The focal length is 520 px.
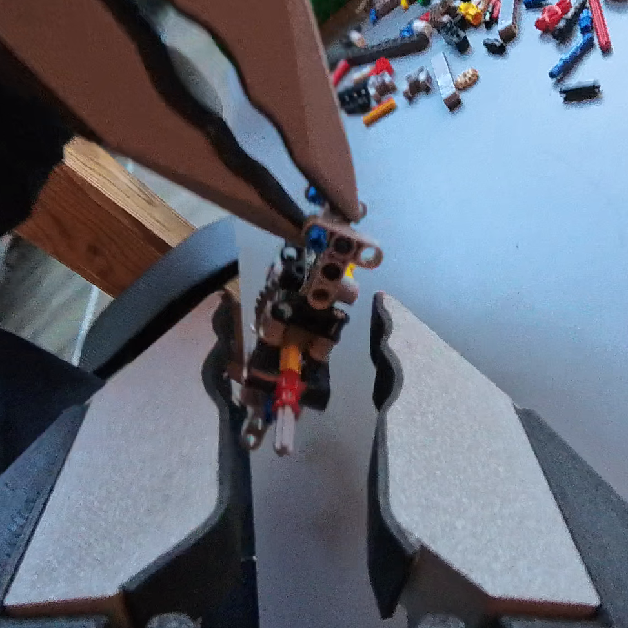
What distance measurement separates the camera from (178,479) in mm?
77

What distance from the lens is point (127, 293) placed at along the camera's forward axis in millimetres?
494

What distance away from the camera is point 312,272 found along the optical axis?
0.494ft

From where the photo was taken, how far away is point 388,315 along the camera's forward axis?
0.402 feet

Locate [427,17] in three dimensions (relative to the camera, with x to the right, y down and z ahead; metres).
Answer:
(0.076, -0.198, 0.370)

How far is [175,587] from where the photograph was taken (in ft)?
0.21

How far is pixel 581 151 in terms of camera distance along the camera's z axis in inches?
8.64

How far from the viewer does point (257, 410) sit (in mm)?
174

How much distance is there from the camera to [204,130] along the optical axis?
134 mm

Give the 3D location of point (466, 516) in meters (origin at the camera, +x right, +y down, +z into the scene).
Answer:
(0.022, 0.029, 0.072)

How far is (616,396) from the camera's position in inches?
6.09
